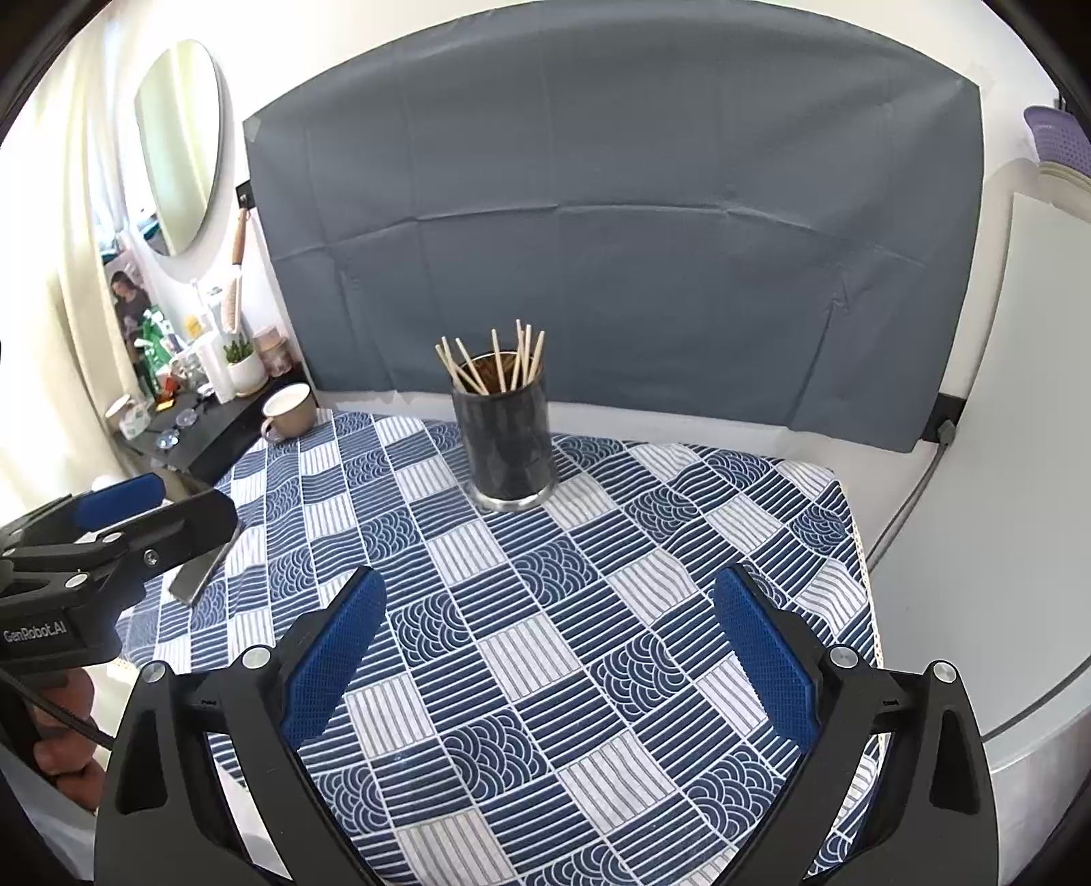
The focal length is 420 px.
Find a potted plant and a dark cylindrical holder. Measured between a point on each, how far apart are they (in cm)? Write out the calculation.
Potted plant: pixel (244, 364), depth ≈ 67.2 cm
Dark cylindrical holder: pixel (505, 429), depth ≈ 44.2 cm
Difference across the image ≈ 58.1 cm
Depth difference = 67.2 - 44.2 = 23.0 cm
Total distance = √(difference across the image² + depth difference²) = √(58.1² + 23.0²) = 62.5 cm
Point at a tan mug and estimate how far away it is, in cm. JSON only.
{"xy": [290, 414], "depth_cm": 64.0}
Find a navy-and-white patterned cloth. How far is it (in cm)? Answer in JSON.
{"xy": [551, 711], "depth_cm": 31.6}
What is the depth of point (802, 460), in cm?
57.4
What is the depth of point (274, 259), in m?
0.626
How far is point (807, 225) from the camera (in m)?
0.376
